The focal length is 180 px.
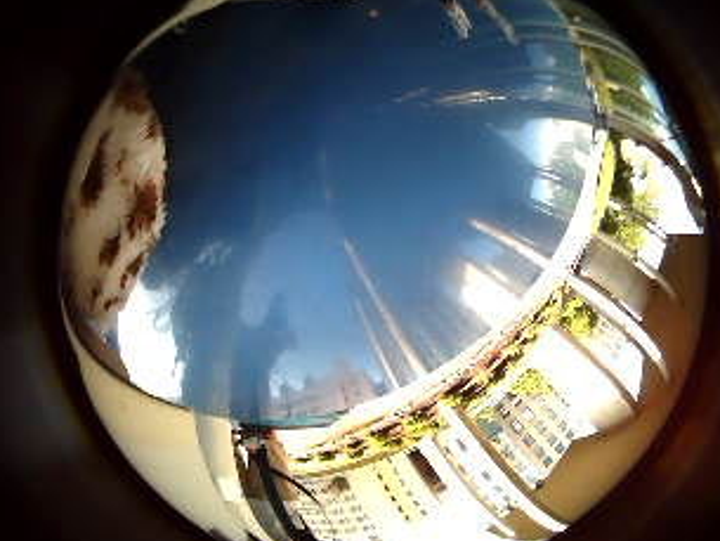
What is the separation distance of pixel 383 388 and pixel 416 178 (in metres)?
0.070

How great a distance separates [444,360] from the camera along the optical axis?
6.1 cm

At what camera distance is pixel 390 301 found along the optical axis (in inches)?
2.05

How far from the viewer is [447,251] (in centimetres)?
5.2

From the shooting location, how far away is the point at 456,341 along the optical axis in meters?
0.061

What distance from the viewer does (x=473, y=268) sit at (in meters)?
0.057

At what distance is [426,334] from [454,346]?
1.6 cm

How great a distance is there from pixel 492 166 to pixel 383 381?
0.087m

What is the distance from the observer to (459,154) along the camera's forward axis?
0.150 feet

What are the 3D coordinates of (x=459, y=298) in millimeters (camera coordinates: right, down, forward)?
(36, 11, 58)

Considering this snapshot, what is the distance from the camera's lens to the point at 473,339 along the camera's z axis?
62mm

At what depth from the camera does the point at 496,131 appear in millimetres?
46

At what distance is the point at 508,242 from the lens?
0.189 ft

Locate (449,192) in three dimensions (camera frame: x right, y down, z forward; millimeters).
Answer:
(28, -24, 48)

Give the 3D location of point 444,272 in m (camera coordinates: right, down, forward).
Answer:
(0.028, 0.001, 0.054)

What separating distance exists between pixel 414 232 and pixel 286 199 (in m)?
0.037

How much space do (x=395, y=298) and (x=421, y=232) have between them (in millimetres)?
21

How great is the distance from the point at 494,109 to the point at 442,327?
9.5cm
